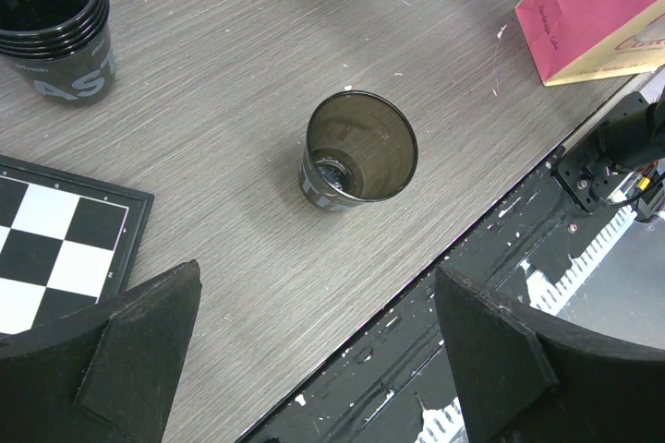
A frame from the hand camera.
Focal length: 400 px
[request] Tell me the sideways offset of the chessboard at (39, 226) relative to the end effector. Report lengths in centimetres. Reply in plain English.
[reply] The horizontal offset in the image from the tool tip to the chessboard at (39, 226) is 20.6 centimetres left.
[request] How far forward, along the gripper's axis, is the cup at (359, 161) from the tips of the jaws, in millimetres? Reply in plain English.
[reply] Counting only the direction the gripper points, the cup at (359, 161) is ahead of the jaw tips by 199 millimetres.
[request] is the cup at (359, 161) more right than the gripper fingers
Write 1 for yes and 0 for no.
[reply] 1
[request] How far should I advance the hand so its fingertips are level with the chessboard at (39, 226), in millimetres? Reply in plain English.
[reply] The axial distance from the jaws to the chessboard at (39, 226) is 103 millimetres.
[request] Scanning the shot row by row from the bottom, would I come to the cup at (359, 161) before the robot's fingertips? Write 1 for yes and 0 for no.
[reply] 0.
